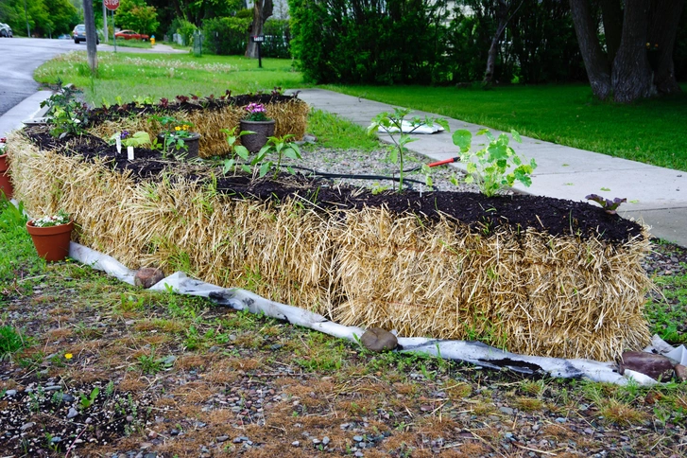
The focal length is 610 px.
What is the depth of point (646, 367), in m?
2.674
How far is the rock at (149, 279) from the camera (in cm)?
372.5
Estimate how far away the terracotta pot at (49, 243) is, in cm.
420.7
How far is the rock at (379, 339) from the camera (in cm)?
292.4
